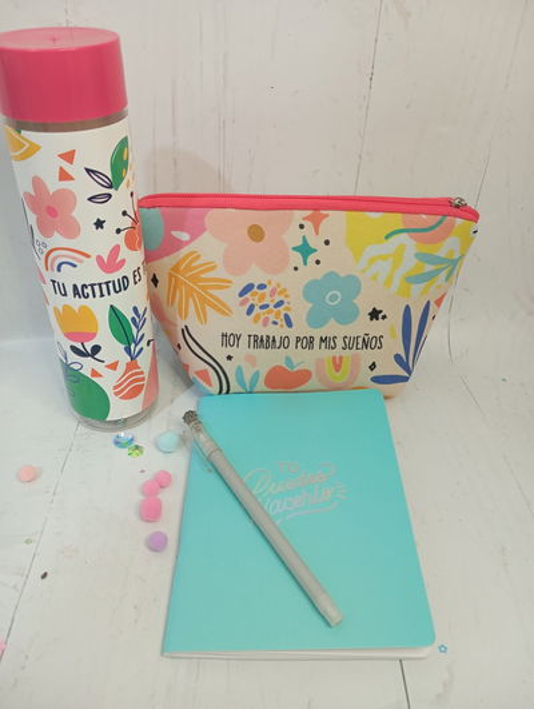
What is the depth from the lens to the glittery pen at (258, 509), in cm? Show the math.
Edges: (185, 413), (338, 624)
Real size across the line of sight ≈ 14.2 cm
Apparent size = √((338 - 185)² + (624 - 413)²) = 261 px
Focal length ≈ 570 px
Distance = focal length · real size / apparent size = 570 · 14.2 / 261 = 31.0 cm
